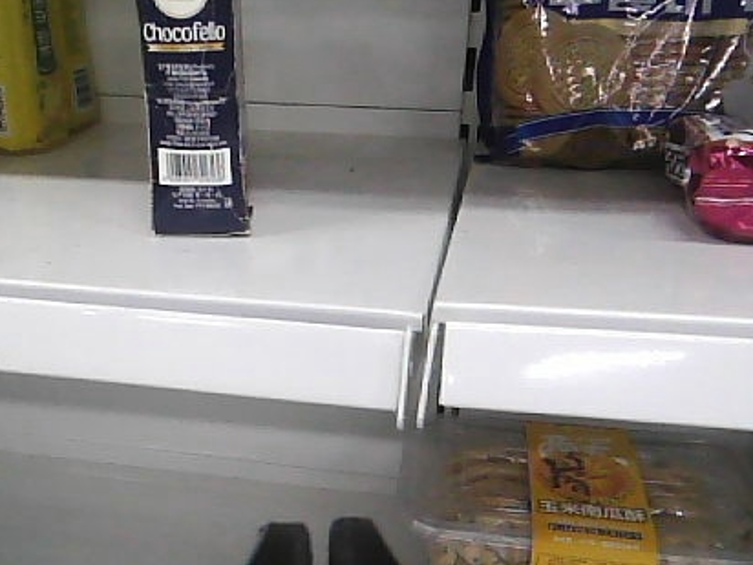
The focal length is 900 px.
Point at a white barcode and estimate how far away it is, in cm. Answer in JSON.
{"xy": [181, 167], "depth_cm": 38.5}
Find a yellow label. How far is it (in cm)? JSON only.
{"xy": [596, 547], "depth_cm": 54.3}
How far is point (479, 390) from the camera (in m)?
0.30
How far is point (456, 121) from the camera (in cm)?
62.1
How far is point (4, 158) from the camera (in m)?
0.55
